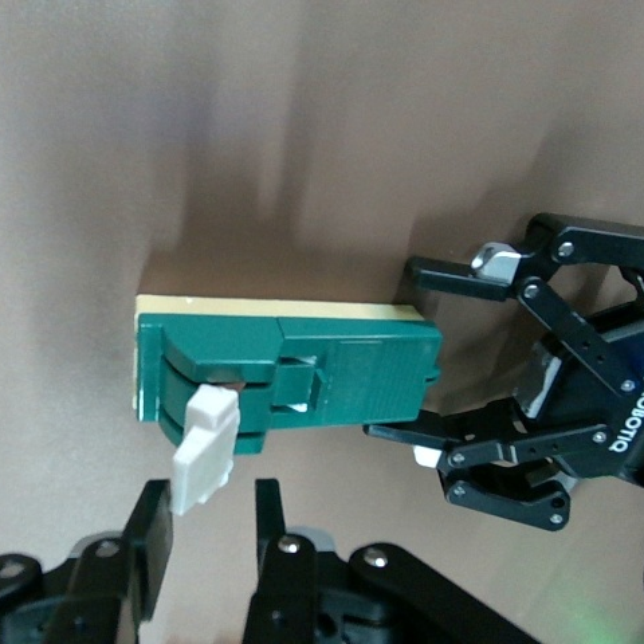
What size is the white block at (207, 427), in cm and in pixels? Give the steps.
Physical size: about 3.6 cm
Endpoints: (196, 503), (214, 385)
Size in pixels = sqrt((214 - 196)^2 + (503 - 385)^2) = 119 px
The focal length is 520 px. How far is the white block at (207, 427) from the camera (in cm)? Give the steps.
Depth = focal length * physical size / size in pixels = 520 * 3.6 / 119 = 15.7 cm
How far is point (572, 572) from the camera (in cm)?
37.9
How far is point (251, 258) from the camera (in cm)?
20.4
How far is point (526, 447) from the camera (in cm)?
22.2
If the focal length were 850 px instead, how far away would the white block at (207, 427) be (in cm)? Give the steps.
Depth = focal length * physical size / size in pixels = 850 * 3.6 / 119 = 25.7 cm
